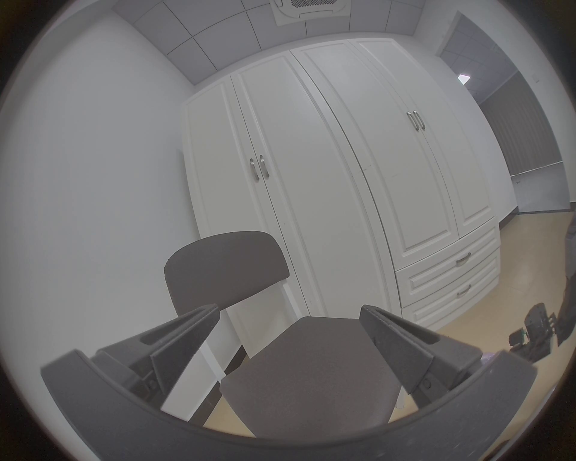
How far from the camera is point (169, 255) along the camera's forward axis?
0.709 m

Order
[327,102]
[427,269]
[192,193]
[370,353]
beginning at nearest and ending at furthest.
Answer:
[370,353]
[427,269]
[327,102]
[192,193]

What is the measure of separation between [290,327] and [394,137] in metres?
0.877

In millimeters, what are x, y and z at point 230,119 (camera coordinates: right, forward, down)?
(-293, 669, -575)

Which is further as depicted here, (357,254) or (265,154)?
(265,154)

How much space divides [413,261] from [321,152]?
1.999 ft

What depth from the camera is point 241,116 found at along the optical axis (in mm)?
658

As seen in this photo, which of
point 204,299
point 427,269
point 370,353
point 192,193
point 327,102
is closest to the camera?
point 370,353

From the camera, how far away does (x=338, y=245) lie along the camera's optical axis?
1.968 ft

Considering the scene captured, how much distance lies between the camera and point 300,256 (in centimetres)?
62.7

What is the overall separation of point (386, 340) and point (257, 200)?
64.6 cm

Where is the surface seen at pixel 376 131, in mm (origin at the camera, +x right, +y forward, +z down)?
(390, 555, -439)

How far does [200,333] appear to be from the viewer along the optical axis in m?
0.069

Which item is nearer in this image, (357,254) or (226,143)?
(357,254)

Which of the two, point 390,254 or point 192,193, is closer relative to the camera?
point 390,254

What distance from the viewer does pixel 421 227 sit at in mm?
535

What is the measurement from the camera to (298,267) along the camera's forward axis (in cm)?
63.0

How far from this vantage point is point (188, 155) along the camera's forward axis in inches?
28.29

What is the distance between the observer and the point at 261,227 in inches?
25.63

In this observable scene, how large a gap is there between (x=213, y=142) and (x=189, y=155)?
162 millimetres

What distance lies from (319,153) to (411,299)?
757 mm

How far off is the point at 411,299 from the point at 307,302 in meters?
0.474

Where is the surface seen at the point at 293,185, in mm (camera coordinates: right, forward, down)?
(25, 624, -187)
